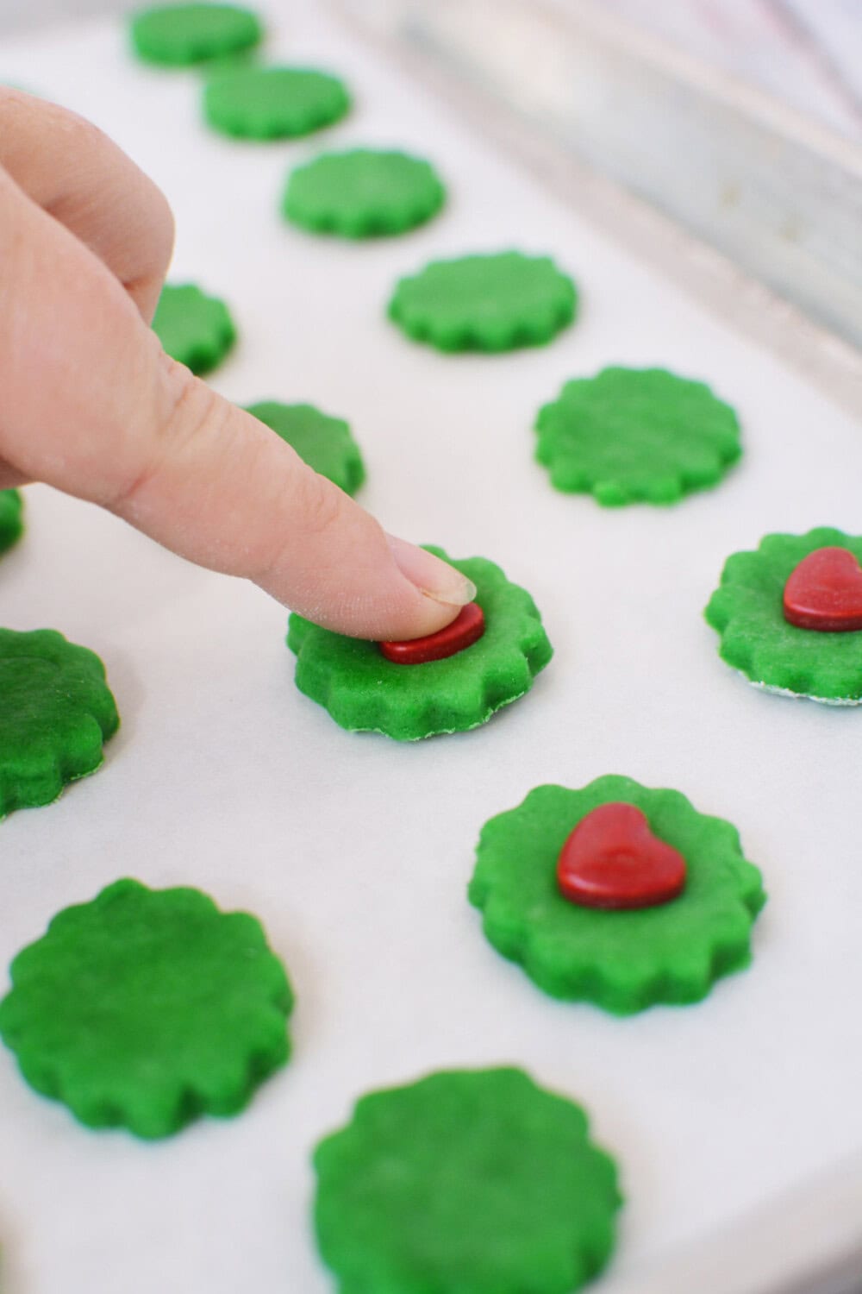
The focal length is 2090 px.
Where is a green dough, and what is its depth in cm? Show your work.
Location: (616, 937)
Edge pixels: (474, 875), (748, 929)
Size in the image = √((748 − 474)² + (929 − 875)²) = 279 px
Actual size ≈ 3.6 cm
Depth = focal length × actual size / size in the image = 2090 × 3.6 / 279 = 27.0 cm
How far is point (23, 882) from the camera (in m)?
0.29
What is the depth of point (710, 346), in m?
0.39
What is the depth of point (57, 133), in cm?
30.8
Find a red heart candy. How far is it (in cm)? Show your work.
Location: (618, 862)
Edge pixels: (561, 851), (683, 875)
Size in the image = √((683 − 561)² + (875 − 851)²) = 124 px
Actual size ≈ 1.6 cm
Depth = focal length × actual size / size in the image = 2090 × 1.6 / 124 = 27.0 cm
